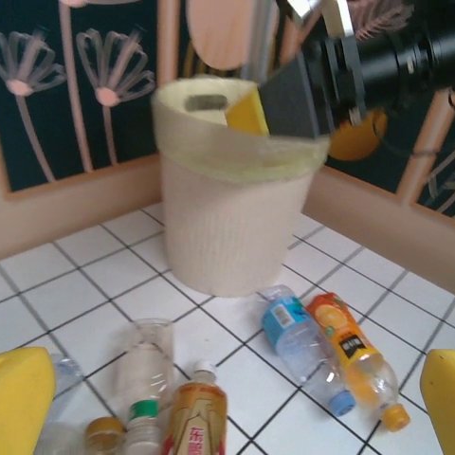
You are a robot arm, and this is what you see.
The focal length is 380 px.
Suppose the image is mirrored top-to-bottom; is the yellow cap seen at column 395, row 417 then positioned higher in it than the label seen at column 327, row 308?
yes

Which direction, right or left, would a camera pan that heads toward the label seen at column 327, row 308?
right

